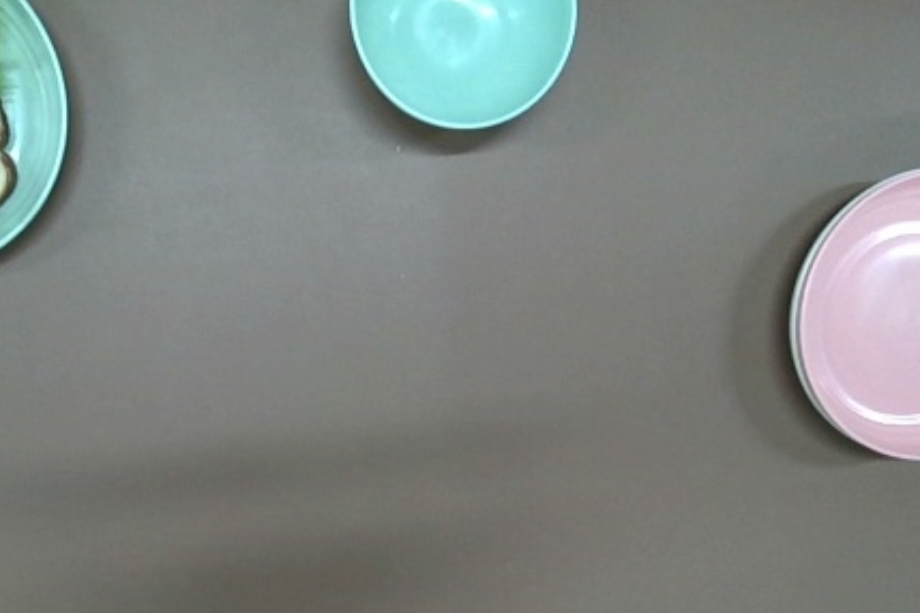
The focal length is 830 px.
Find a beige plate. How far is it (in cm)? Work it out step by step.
Position in the image: (796, 348)
Opposite edges: (908, 172), (908, 459)
Size in pixels = 459 − 172 = 287 px
Real size ≈ 19.7 cm
Depth = focal length × real size / size in pixels = 830 × 19.7 / 287 = 57.0 cm
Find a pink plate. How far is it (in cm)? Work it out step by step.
Position in the image: (918, 316)
Opposite edges: (908, 172), (908, 459)
Size in pixels = 459 − 172 = 287 px
Real size ≈ 19.7 cm
Depth = focal length × real size / size in pixels = 830 × 19.7 / 287 = 57.0 cm
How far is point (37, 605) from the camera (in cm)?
57.5
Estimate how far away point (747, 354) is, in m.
0.584
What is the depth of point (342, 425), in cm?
57.0
